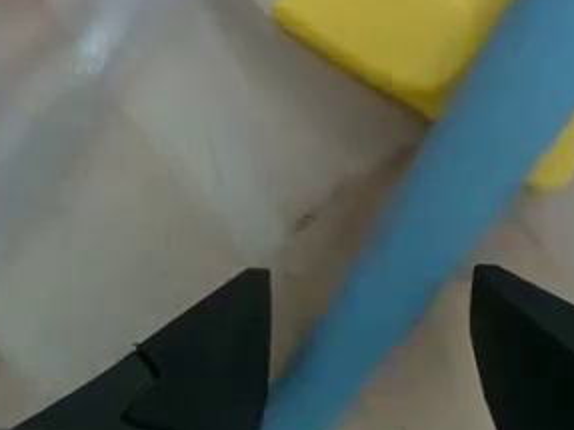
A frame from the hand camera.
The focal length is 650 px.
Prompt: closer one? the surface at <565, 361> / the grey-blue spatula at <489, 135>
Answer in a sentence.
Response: Out of the surface at <565, 361> and the grey-blue spatula at <489, 135>, closest to the camera is the surface at <565, 361>.

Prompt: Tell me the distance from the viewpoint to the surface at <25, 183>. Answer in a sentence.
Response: From where the picture was taken, the surface at <25, 183> is about 125 millimetres away.

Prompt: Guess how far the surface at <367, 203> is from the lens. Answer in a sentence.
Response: In this image, the depth of the surface at <367, 203> is roughly 119 millimetres.

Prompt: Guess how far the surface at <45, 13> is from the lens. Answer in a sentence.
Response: Looking through the camera, the surface at <45, 13> is about 123 millimetres away.

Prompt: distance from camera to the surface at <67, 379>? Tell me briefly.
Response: The scene depth at the surface at <67, 379> is 127 millimetres.

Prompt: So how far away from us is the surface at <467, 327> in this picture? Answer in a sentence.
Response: As far as I can tell, the surface at <467, 327> is 119 millimetres from the camera.

